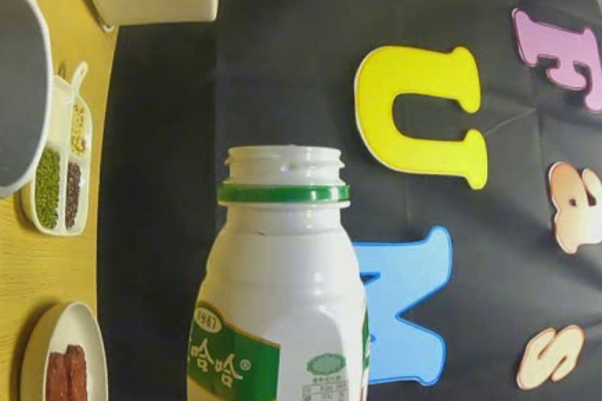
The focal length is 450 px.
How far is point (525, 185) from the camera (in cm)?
98.3
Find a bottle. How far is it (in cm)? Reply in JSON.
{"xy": [278, 325], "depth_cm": 10.8}
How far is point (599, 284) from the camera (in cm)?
106.9
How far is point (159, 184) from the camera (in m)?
0.788
